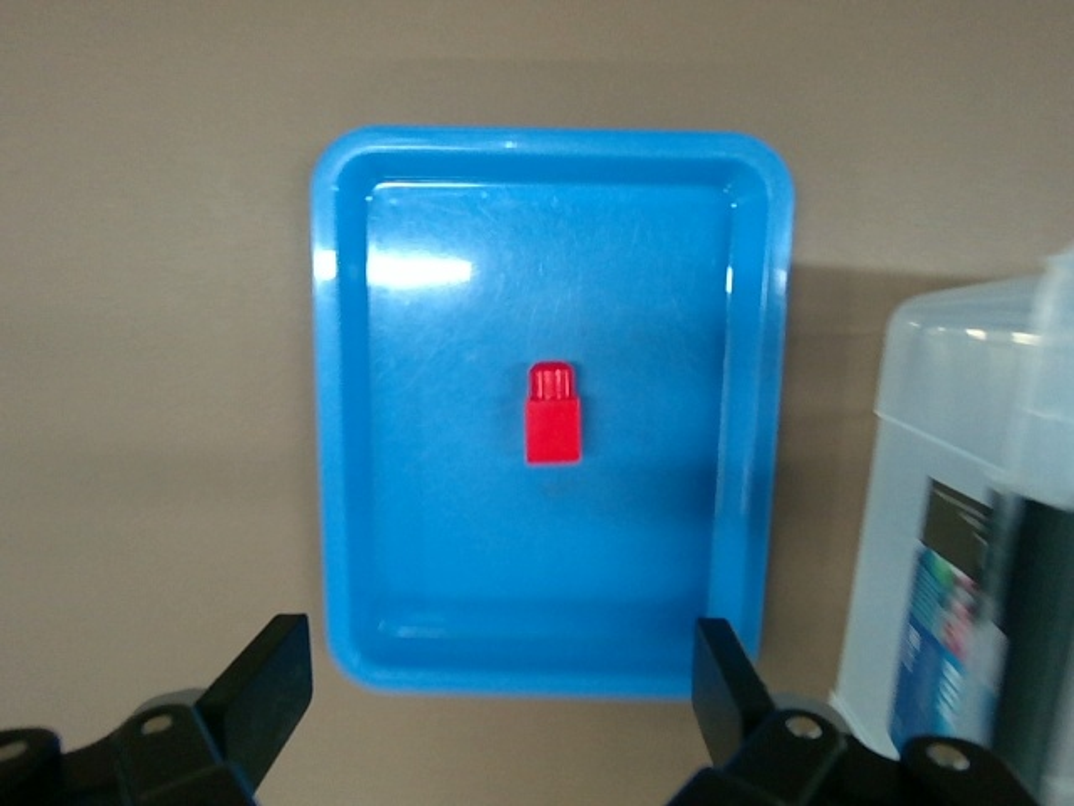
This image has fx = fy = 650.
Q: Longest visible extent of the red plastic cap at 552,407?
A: Around 2.3 inches.
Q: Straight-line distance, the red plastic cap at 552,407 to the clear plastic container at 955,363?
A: Around 8.1 inches.
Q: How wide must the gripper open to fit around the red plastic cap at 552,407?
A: Around 1.2 inches.
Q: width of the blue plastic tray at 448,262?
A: Around 10.5 inches.
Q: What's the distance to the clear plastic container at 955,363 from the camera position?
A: Around 12.4 inches.
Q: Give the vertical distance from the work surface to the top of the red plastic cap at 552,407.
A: Around 1.3 inches.
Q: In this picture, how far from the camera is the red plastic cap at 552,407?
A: Around 14.6 inches.
